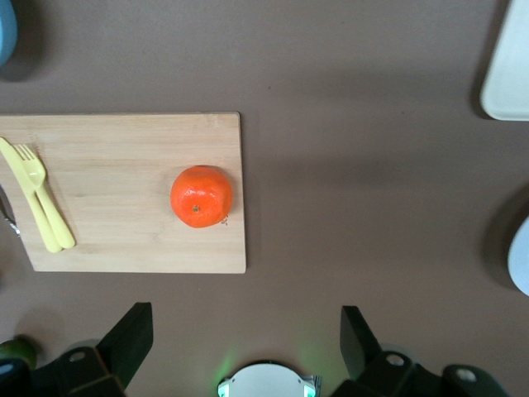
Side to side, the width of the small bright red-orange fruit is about 74 mm.
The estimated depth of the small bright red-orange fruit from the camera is 373 mm.
